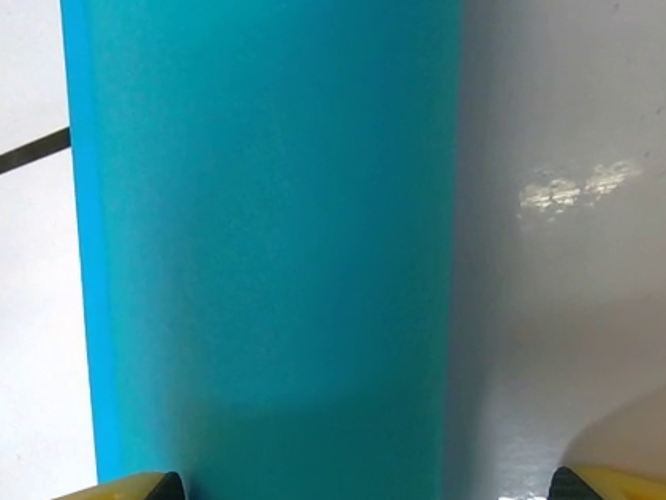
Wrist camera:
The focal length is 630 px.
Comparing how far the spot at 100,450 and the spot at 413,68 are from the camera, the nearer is the spot at 413,68.
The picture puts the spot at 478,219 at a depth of 0.090m.
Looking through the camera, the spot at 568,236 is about 0.084m away.
